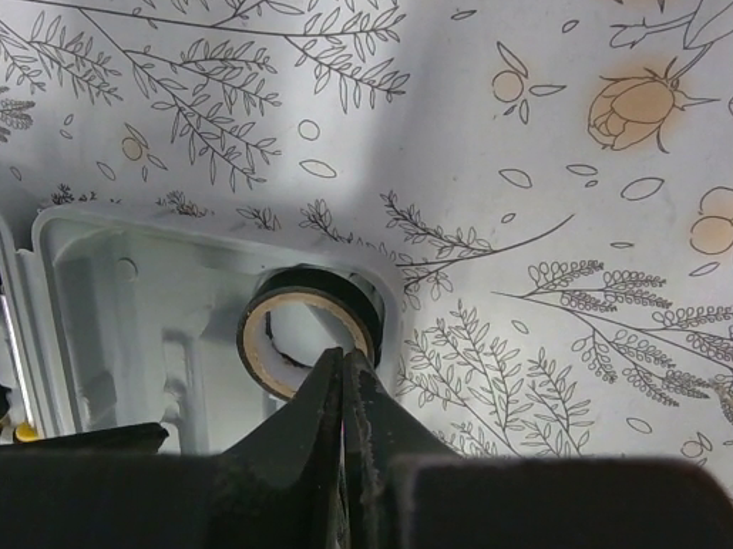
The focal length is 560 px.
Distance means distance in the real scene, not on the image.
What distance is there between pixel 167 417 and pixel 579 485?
208mm

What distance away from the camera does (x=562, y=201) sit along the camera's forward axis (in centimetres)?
14.9

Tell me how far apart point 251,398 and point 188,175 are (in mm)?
81

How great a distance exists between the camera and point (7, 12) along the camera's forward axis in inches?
6.73

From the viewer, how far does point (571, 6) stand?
0.13 meters

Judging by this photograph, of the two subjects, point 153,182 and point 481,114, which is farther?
point 153,182

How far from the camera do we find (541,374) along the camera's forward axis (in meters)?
0.17

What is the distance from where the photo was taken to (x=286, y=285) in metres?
0.15

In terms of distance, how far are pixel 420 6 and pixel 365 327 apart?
8.4 cm

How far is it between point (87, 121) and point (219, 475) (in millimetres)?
179

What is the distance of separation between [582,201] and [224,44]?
0.11m

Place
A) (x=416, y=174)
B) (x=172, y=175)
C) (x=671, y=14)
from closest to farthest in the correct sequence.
(x=671, y=14), (x=416, y=174), (x=172, y=175)

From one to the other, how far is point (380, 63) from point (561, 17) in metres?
0.04

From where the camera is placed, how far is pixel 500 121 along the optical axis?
0.15 m

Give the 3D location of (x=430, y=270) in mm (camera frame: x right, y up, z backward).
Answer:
(19, 1, -167)

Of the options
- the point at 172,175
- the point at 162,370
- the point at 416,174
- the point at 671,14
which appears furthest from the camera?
the point at 162,370

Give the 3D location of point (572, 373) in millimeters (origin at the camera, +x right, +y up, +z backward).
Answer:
(62, -30, -168)

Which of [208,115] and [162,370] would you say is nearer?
[208,115]

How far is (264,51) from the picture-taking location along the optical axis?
155mm

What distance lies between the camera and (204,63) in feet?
0.53

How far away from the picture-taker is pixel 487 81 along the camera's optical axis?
143mm

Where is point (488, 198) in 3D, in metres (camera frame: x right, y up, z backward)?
(0.033, 0.021, -0.154)

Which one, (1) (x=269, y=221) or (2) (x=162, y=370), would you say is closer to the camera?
(1) (x=269, y=221)
